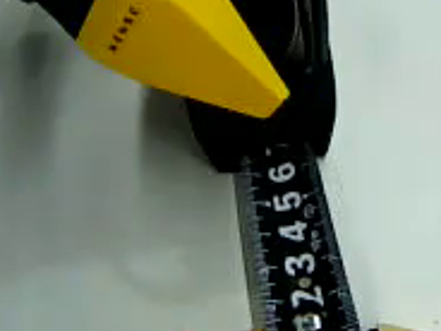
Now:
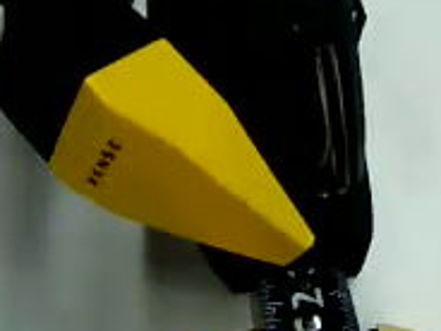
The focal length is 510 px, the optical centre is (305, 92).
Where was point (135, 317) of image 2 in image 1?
[134, 205]
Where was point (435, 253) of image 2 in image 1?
[399, 143]
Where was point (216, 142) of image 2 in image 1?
[212, 11]
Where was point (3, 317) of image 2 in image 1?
[12, 217]
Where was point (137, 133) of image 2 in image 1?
out of view
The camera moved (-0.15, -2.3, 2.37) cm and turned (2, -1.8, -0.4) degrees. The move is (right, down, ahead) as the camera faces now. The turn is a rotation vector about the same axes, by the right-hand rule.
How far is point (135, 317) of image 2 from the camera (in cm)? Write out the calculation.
Match in image 1: (134, 205)
Lens distortion: too large to triangulate
Estimated depth ≈ 12.8 cm
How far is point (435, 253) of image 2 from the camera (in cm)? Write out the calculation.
Match in image 1: (399, 143)
Lens distortion: too large to triangulate
Estimated depth ≈ 13.5 cm
